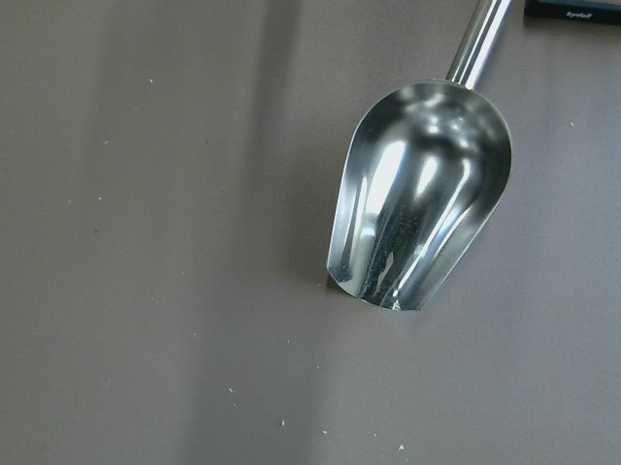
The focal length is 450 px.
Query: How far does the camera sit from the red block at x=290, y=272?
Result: Red block not found
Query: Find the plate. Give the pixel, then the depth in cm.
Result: No plate visible
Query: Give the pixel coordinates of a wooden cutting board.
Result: Not in frame
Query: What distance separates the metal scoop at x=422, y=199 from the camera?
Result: 29.2 cm
